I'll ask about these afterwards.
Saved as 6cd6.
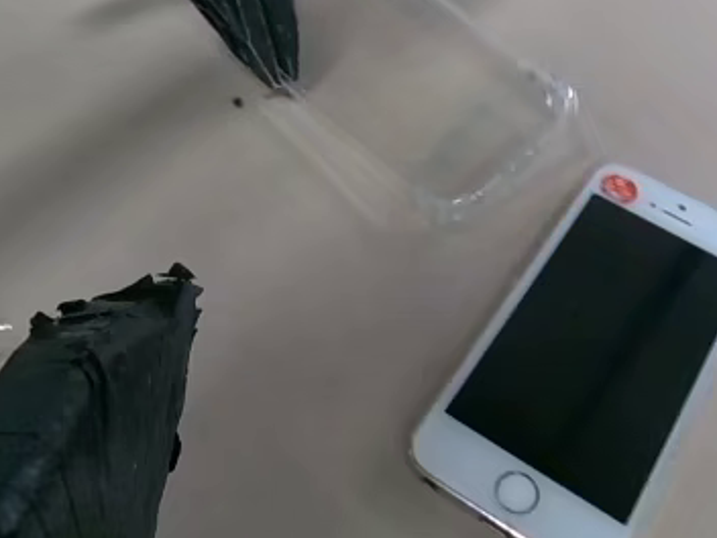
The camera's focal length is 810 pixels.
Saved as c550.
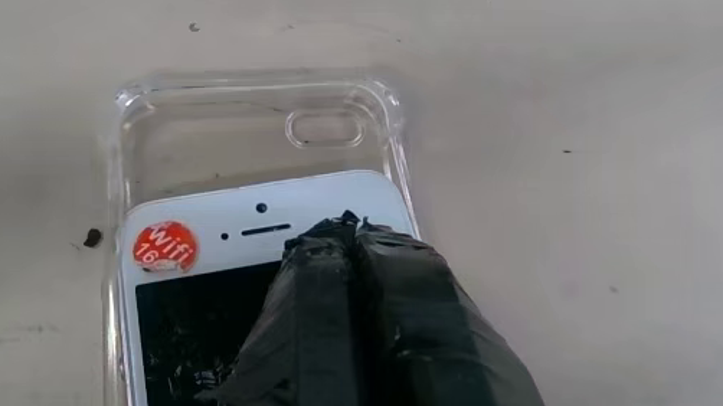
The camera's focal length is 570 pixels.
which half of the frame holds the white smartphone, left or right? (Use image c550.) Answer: left
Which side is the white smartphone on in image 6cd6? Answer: right
